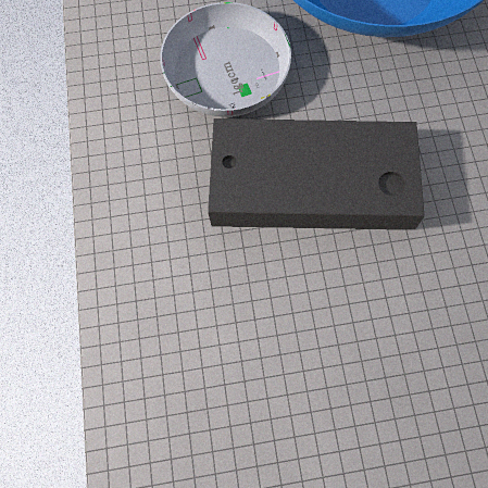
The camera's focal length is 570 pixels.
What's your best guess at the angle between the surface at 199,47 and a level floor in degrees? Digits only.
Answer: 0
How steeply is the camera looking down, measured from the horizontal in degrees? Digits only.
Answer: 70
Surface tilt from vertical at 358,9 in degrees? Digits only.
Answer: 90
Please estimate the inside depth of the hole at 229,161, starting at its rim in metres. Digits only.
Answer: 0.004
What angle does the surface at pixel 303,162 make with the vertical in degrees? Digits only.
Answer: 90
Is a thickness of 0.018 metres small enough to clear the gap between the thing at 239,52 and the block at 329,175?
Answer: no
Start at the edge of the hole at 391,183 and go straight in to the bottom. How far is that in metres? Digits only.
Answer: 0.004
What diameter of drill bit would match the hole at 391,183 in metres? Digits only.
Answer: 0.018
